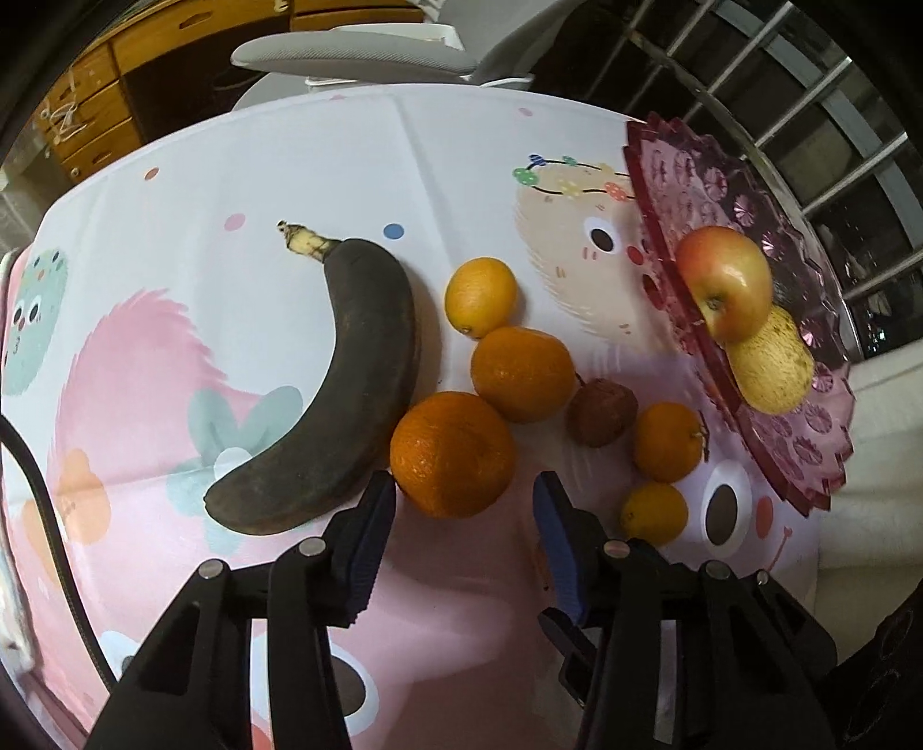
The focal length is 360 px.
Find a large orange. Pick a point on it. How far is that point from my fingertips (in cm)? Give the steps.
Where the fingertips would meet: at (459, 484), depth ≈ 13.1 cm
Large orange: at (453, 453), depth ≈ 10.9 cm
Forward = object depth - fingertip depth = 10.9 - 13.1 = -2.2 cm
Right of the fingertips ≈ -0.2 cm
Down from the fingertips ≈ -1.6 cm
Straight-line distance = sqrt(forward^2 + right^2 + down^2) = sqrt((-2.2)^2 + (-0.2)^2 + (-1.6)^2) = 2.7 cm
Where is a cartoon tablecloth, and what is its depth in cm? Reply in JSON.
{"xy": [345, 161], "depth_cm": 17.0}
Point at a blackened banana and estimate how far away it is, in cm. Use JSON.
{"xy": [345, 380], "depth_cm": 11.8}
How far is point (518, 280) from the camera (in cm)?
17.4
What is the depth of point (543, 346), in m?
0.128
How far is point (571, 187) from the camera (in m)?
0.205
